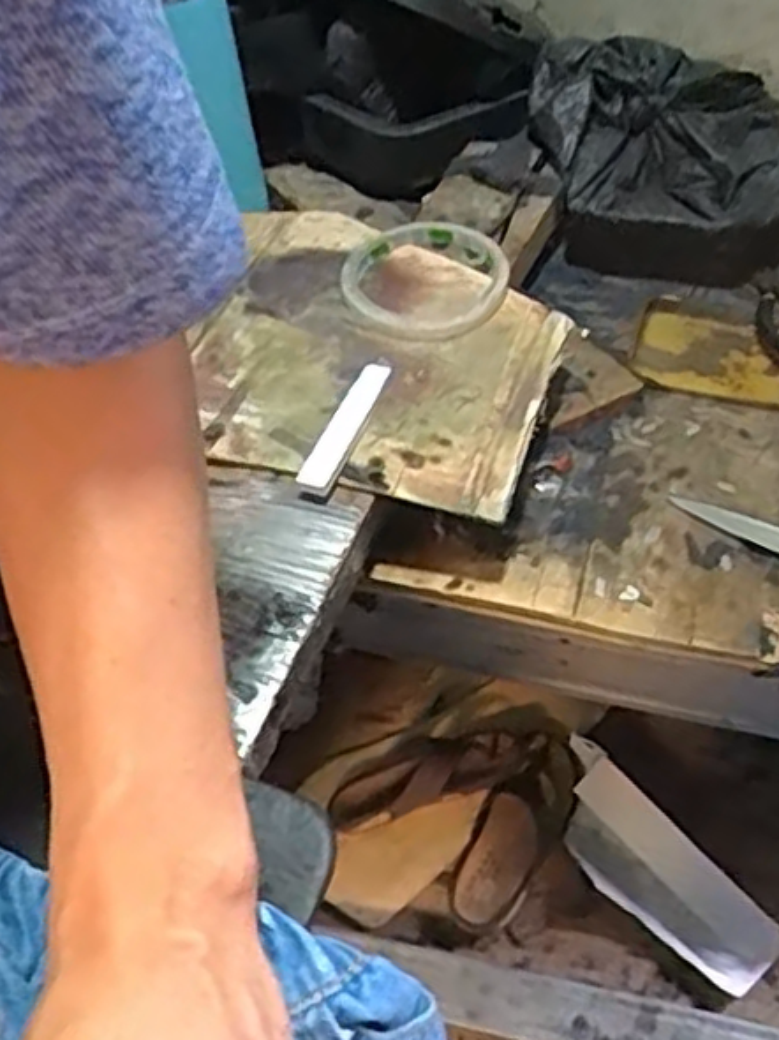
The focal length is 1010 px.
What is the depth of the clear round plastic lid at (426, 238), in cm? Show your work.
Edge pixels: (339, 279), (509, 279)
Real size ~ 9.1 cm
Size in the image = 509 - 339 = 170 px
Distance from the camera = focal length * real size / size in the image = 1010 * 9.1 / 170 = 54.1 cm
